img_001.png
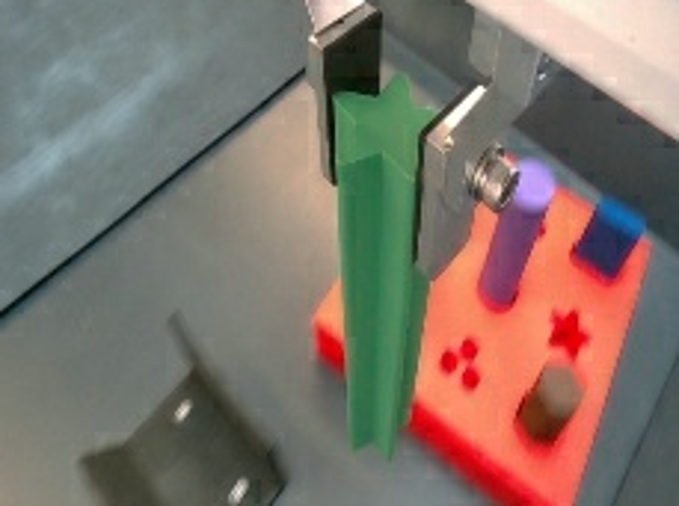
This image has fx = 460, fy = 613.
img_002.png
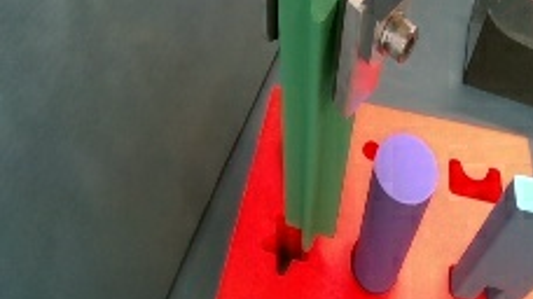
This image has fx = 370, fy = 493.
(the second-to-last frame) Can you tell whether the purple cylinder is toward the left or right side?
right
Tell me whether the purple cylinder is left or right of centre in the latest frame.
right
